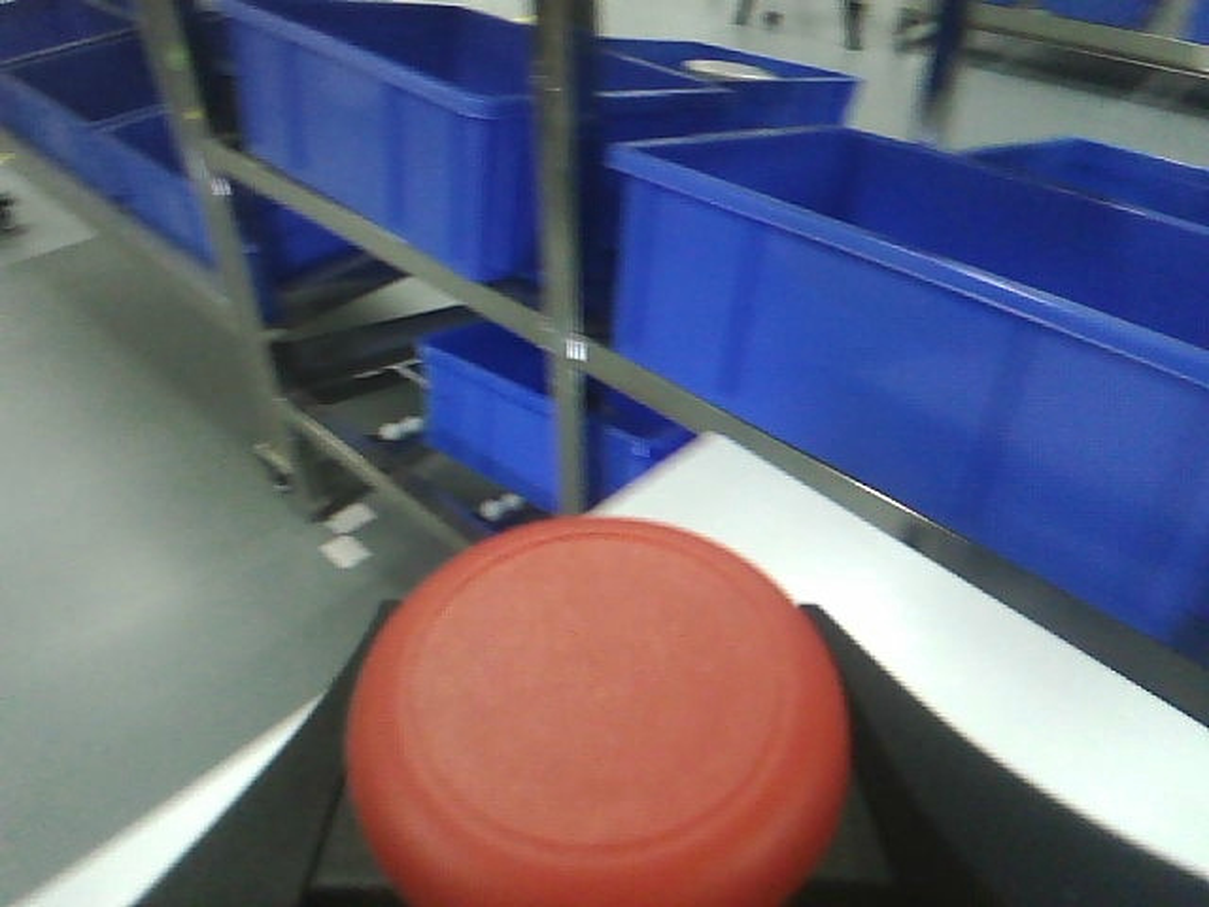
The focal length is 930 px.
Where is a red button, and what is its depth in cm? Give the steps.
Pixel: (597, 718)
Endpoints: (352, 712), (845, 712)
Span in pixels = 845 − 352 = 493 px
Actual span ≈ 4.5 cm
Depth = focal length × actual span ÷ span in pixels = 930 × 4.5 ÷ 493 = 8.5 cm
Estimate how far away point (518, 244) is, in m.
0.904
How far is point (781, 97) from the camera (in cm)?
125.6
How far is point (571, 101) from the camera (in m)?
0.741
